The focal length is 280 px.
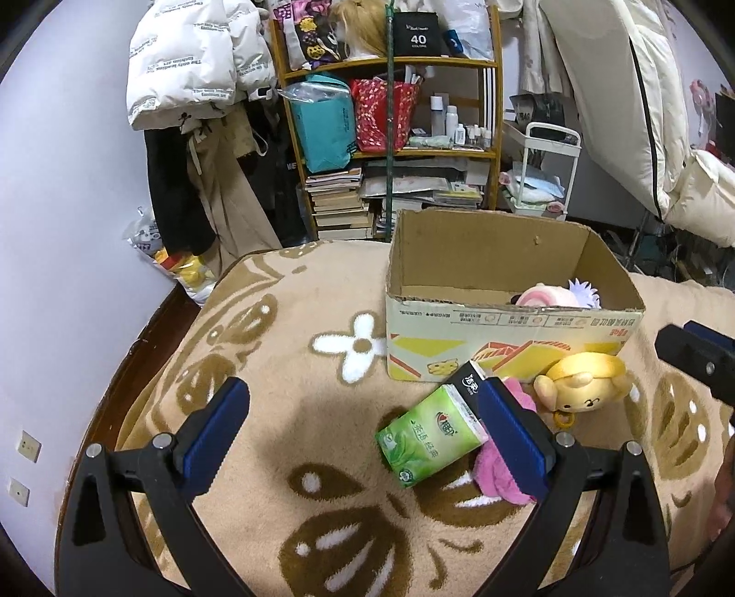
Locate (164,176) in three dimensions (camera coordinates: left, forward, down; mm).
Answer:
(616, 656, -382)

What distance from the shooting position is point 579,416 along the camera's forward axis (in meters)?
0.208

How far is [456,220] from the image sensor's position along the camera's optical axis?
11.38 inches

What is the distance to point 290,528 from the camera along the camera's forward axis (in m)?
0.172

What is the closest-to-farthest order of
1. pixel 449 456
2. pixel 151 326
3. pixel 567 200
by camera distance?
pixel 449 456 < pixel 567 200 < pixel 151 326

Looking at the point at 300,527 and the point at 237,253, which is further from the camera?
the point at 237,253

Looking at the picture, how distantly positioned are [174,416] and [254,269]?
0.931 ft

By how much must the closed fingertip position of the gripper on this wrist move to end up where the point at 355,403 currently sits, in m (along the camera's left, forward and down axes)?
(0.007, 0.125, 0.063)

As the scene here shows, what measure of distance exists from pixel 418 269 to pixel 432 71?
100.2cm

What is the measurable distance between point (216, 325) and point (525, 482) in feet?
1.374

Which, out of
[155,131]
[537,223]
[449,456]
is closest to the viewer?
[449,456]

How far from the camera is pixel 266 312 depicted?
36.0cm

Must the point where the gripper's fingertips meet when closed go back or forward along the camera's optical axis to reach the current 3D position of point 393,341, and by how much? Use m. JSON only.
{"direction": "forward", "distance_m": 0.095}

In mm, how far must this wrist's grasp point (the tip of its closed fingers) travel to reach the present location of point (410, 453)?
104

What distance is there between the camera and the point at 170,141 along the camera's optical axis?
60.6 centimetres

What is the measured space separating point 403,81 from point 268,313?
79.7cm

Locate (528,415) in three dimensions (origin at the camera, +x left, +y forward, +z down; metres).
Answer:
(-0.055, 0.078, 0.039)

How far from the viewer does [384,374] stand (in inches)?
10.86

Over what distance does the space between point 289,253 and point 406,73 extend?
0.673 metres

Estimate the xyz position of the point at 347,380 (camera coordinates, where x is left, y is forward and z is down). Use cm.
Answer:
(1.6, 27.4, 8.1)

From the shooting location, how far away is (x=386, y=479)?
0.200 meters

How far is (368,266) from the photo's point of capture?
0.413m

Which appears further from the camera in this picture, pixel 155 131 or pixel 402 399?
pixel 155 131

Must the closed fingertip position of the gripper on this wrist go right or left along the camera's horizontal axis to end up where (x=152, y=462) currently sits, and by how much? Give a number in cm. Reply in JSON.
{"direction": "left", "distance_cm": 5.7}

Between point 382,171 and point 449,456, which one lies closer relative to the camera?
point 449,456

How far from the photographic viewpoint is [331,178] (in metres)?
0.889

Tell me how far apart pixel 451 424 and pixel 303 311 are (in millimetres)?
238
